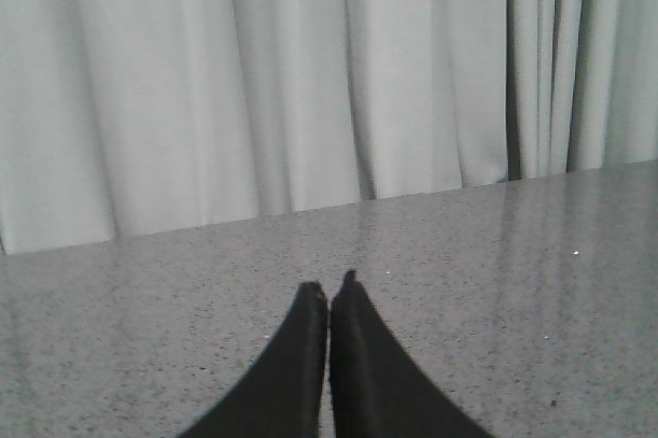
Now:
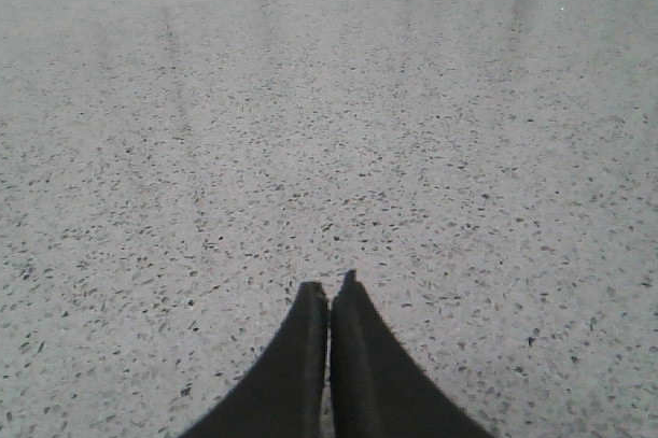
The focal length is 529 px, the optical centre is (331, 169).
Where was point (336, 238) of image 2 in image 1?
out of view
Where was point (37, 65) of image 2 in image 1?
out of view
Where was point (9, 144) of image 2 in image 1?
out of view
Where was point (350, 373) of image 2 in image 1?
on the gripper
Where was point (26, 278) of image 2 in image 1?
out of view
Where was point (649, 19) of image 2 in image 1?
[452, 280]
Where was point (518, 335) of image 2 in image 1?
out of view
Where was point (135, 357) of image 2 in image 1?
out of view
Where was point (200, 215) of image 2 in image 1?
out of view
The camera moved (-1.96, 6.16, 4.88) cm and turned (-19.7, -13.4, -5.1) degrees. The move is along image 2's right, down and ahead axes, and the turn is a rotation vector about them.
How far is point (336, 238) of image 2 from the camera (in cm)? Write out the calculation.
In image 1: out of view, so can't triangulate
Depth: about 20.1 cm
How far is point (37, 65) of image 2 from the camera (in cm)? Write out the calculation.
In image 1: out of view, so can't triangulate
Depth: about 35.6 cm
